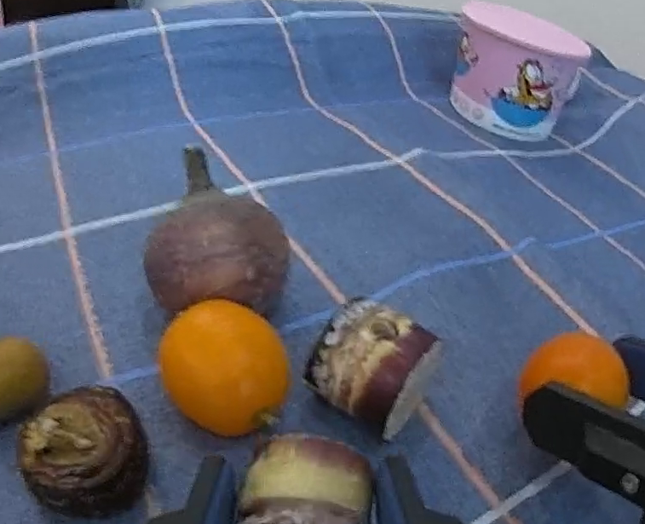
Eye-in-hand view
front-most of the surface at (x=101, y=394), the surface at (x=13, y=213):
the surface at (x=101, y=394)
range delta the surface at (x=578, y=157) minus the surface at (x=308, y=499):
258 mm
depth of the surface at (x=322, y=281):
204 mm
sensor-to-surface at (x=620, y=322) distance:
201 mm
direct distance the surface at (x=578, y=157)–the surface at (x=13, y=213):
375 mm
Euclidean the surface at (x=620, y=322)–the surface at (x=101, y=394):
204 mm
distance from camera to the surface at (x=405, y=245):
227 mm
